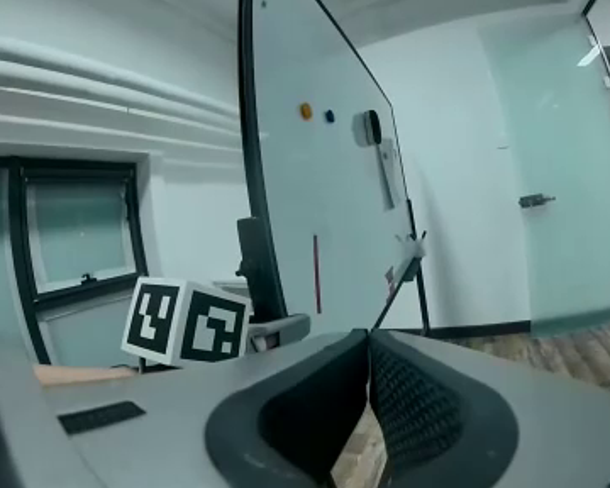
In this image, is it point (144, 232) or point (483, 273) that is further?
point (144, 232)

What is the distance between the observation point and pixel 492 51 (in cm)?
118.7

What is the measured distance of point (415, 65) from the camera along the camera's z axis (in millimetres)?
1545

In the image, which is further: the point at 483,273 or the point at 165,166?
the point at 165,166

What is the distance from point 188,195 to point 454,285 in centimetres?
224.7

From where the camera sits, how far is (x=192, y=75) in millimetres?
2004

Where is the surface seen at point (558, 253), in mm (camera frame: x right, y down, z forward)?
(1698, 135, 1224)

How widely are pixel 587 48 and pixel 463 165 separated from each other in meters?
1.353

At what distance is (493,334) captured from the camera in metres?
1.620

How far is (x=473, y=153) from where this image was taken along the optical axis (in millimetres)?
1452

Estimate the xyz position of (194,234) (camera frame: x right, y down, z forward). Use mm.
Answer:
(-930, -62, 2157)

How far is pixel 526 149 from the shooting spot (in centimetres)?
122.7

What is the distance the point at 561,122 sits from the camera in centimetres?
103.2

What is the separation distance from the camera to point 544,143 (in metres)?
1.139

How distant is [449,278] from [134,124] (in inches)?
102.98

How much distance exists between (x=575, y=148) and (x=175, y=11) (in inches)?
136.01

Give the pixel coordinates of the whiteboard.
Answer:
(322,195)
